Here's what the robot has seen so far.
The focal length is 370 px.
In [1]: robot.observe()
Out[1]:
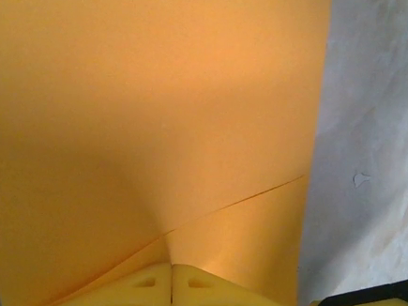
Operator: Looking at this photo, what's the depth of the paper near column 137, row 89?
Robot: Approx. 7.4 cm
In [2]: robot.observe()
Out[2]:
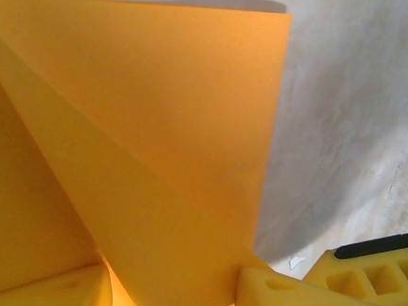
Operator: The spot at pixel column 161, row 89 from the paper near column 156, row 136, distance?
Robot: Approx. 1.1 cm
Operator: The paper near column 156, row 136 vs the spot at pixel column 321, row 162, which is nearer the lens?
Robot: The paper near column 156, row 136
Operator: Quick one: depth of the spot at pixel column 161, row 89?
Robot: Approx. 8.4 cm
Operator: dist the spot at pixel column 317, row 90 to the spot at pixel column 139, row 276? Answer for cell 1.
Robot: Approx. 8.1 cm
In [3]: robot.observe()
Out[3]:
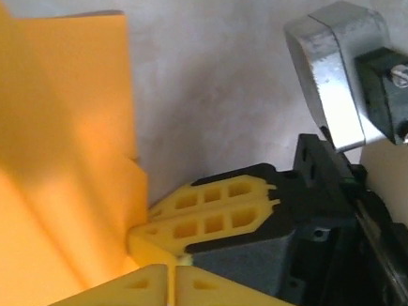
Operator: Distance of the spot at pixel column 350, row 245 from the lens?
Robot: Approx. 13.6 cm
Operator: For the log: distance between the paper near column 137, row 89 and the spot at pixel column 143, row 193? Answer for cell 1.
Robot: Approx. 2.3 cm
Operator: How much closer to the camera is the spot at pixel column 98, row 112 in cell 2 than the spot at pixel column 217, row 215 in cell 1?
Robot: 2.8 cm
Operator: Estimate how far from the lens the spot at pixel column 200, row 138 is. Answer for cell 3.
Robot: Approx. 18.4 cm
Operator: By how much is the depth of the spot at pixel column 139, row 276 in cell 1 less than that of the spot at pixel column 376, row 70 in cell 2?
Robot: 9.4 cm
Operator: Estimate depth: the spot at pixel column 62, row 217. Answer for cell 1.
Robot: Approx. 6.9 cm
